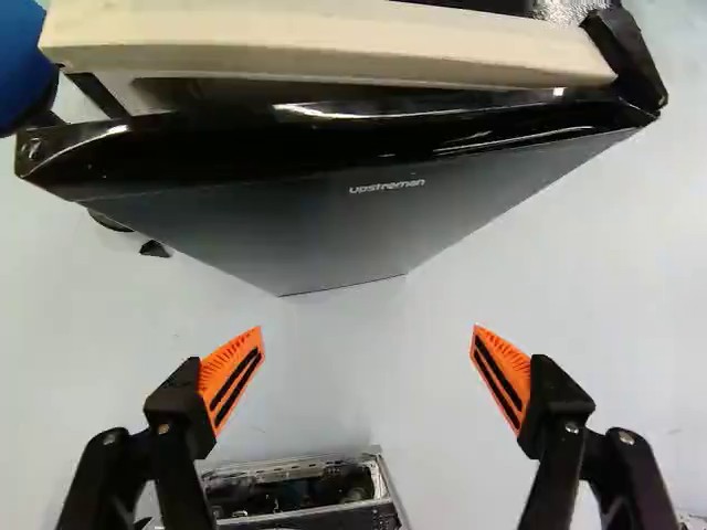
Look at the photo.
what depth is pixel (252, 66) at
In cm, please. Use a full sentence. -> Pixel (252, 66) is at a depth of 18.3 cm.
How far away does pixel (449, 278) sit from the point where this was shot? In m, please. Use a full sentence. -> Pixel (449, 278) appears at a camera distance of 1.014 m.
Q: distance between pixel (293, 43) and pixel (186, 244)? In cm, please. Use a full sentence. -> In the real scene, pixel (293, 43) and pixel (186, 244) are separated by 22.3 cm, point to point.
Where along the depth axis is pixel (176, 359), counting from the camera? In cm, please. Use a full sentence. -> Relative to the camera, pixel (176, 359) sits at a depth of 82.9 cm.
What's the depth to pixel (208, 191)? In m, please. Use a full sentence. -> The depth of pixel (208, 191) is 0.193 m.
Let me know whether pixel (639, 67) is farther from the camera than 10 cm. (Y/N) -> Y
